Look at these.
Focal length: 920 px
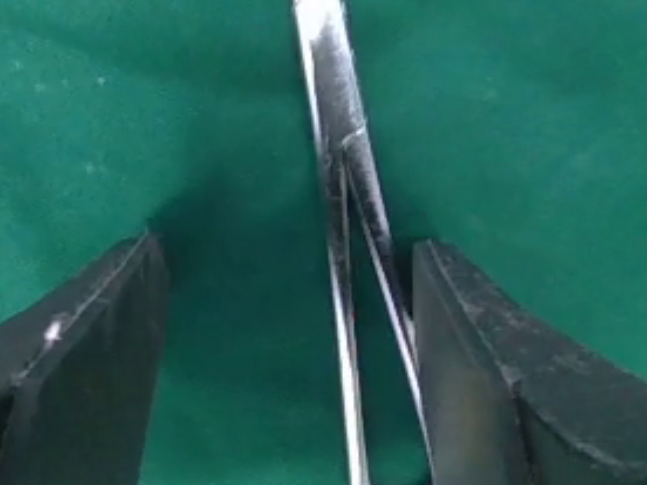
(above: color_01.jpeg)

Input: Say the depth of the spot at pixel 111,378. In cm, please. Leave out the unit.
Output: 11.4
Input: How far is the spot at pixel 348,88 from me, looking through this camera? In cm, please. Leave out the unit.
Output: 14.1
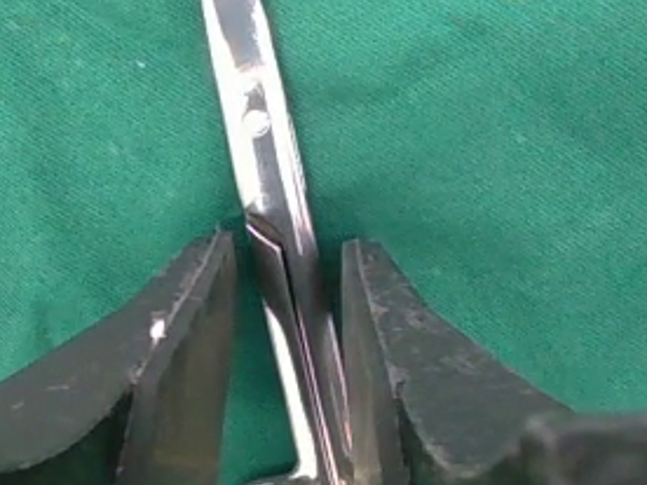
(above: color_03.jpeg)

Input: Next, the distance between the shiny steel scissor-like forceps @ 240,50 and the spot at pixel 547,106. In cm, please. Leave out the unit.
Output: 4.9
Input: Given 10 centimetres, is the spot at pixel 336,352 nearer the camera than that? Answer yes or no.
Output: No.
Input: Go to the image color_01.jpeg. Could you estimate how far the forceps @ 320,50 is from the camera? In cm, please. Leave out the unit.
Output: 13.9
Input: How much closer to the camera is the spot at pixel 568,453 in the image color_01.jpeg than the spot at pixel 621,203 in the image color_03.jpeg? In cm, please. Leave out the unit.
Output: 8.0
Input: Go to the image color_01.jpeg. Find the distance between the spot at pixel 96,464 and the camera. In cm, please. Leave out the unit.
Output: 10.7
